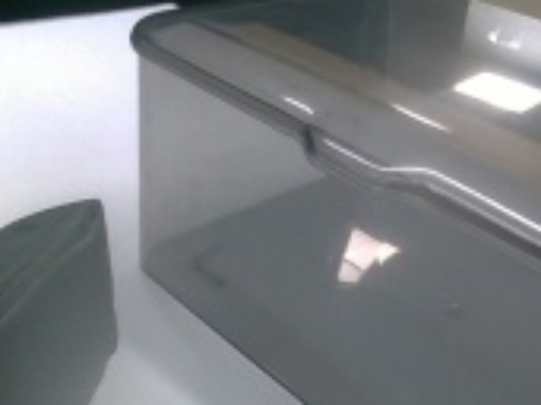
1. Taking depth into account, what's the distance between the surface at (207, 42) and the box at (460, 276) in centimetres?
around 12.0 centimetres
